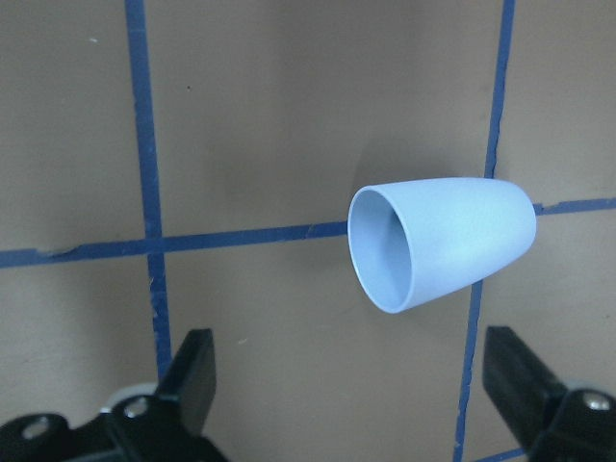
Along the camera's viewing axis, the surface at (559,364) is 416 mm out.
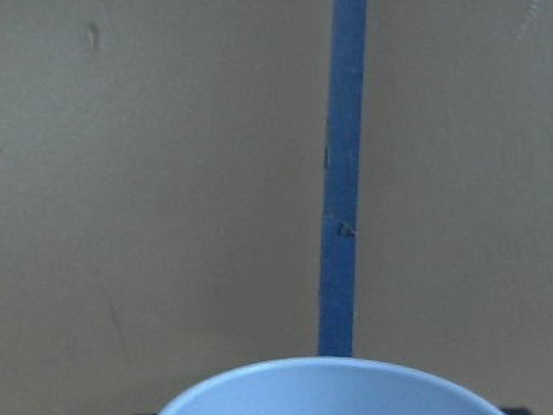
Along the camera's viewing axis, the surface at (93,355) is 175 mm out.
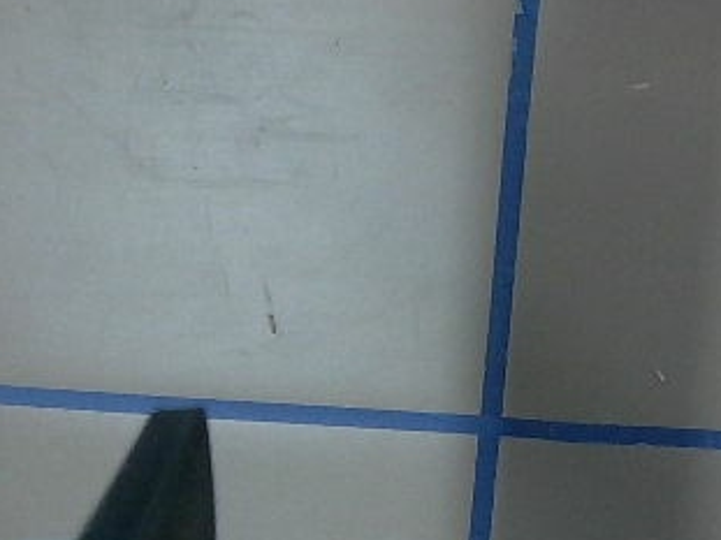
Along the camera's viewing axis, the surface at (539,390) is 500 mm out.
